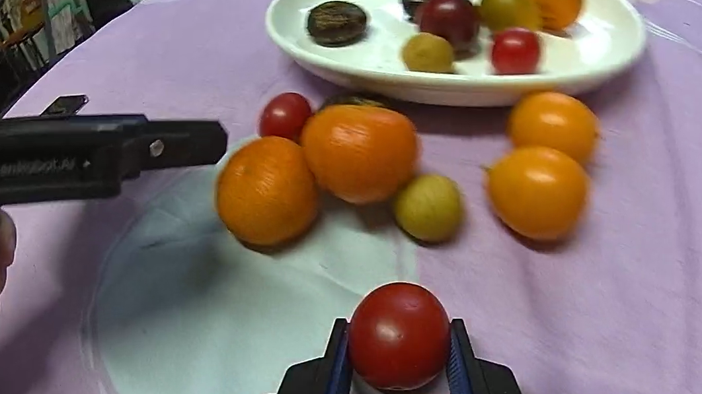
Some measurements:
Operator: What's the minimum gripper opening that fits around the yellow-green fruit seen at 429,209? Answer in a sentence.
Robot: The span of the yellow-green fruit seen at 429,209 from edge to edge is 24 mm.
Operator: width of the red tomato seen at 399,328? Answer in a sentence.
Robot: From the image, the width of the red tomato seen at 399,328 is estimated at 28 mm.
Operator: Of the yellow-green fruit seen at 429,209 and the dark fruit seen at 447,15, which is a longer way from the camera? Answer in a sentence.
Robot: Comparing the dark fruit seen at 447,15 and the yellow-green fruit seen at 429,209, the more distant object is the dark fruit.
